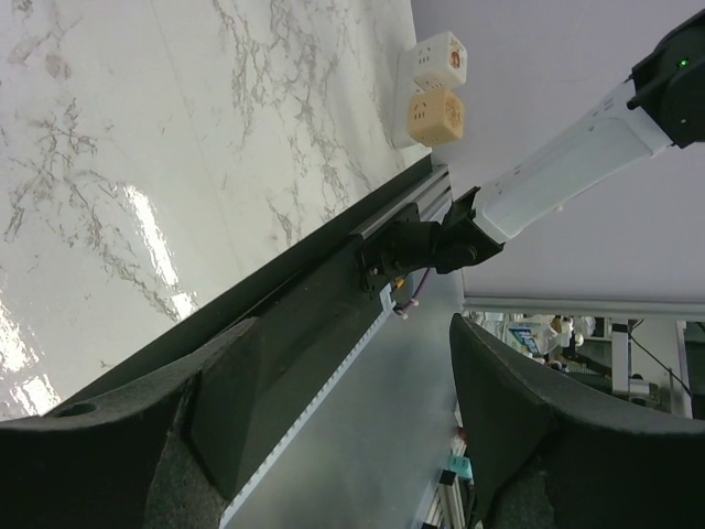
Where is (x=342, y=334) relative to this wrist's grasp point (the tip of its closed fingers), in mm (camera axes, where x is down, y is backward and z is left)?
(58, -336, 17)

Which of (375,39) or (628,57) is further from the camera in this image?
(628,57)

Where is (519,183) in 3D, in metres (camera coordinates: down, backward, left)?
(-0.086, -0.446, -0.166)

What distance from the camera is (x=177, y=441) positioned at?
0.08 m

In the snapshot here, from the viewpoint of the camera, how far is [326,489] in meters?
0.46

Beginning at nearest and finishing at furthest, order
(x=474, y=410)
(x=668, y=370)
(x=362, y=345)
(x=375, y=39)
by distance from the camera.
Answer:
1. (x=474, y=410)
2. (x=362, y=345)
3. (x=375, y=39)
4. (x=668, y=370)

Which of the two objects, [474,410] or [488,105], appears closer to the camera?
[474,410]

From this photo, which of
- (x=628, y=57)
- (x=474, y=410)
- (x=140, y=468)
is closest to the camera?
(x=140, y=468)

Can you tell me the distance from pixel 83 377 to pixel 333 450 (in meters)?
0.30

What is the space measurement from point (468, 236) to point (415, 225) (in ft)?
0.28

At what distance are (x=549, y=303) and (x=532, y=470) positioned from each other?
2.755 feet

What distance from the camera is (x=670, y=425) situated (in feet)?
0.14

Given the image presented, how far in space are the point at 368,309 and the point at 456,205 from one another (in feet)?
0.56

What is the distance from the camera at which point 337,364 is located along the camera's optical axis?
1.570 feet

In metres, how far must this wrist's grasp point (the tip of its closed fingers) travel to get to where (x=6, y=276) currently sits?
0.18

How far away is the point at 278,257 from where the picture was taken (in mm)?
399

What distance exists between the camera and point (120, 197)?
0.26 meters

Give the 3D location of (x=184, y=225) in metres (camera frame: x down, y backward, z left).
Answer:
(-0.029, -0.305, 0.124)

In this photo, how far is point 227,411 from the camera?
0.11 meters

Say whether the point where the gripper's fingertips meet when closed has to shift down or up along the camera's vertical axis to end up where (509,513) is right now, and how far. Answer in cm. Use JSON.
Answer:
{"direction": "down", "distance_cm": 3.3}

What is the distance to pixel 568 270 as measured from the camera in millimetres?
821

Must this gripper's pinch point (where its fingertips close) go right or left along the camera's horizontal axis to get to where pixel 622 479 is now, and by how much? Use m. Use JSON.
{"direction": "right", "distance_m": 0.036}

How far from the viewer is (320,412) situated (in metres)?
0.45

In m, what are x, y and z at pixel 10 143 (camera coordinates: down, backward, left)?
(-0.061, -0.214, 0.174)

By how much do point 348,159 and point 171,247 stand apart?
0.880 feet

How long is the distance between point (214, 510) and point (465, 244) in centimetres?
44.5

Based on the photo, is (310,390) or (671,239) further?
(671,239)
